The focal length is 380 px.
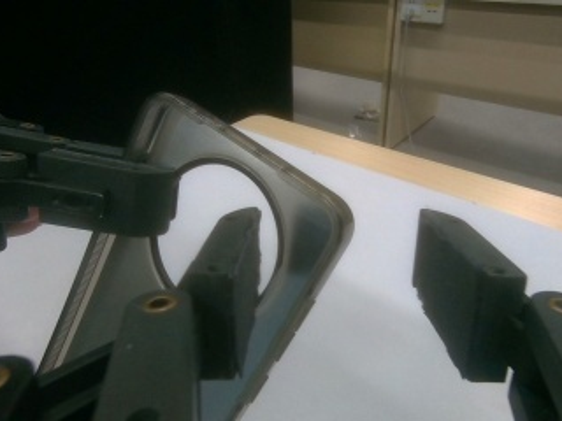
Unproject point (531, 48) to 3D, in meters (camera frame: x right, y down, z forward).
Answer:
(0.875, -0.569, 1.275)

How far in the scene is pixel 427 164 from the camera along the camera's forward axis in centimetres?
47.0

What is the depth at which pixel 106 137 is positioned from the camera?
44.82 inches

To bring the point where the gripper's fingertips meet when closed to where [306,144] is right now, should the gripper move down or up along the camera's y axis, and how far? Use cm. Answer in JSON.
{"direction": "up", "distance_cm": 9.9}

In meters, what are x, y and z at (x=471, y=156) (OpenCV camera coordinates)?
(0.903, -0.254, 1.752)

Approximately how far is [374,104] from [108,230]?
7.620 feet

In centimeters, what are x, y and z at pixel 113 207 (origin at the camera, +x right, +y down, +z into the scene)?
(-5.3, -0.1, 12.5)

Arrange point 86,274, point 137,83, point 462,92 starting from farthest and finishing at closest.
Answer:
point 462,92
point 137,83
point 86,274

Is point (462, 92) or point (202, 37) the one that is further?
point (462, 92)

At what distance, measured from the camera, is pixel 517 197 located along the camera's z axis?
39.1cm

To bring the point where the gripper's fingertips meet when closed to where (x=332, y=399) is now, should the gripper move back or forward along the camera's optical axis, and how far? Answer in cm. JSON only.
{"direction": "forward", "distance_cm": 11.0}

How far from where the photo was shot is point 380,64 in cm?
166.0

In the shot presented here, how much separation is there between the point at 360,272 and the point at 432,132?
1.91 m

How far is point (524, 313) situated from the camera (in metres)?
0.07

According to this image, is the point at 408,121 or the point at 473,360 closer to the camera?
the point at 473,360

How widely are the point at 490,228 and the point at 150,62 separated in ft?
3.73

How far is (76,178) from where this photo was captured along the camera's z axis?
0.12 m

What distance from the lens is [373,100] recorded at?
7.467 feet

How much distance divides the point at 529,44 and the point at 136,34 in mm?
1293

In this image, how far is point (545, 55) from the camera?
1.26 meters

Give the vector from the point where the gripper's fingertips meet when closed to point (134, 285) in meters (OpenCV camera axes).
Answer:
(-0.070, 0.021, 0.034)

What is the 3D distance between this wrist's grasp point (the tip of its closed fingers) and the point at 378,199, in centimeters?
28.5

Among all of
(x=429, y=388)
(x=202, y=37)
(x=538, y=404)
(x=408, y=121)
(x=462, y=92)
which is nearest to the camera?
(x=538, y=404)

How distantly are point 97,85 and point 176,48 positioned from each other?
0.31 metres

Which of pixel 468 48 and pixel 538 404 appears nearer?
pixel 538 404

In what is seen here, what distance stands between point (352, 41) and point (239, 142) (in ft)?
5.82

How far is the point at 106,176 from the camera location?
0.12m
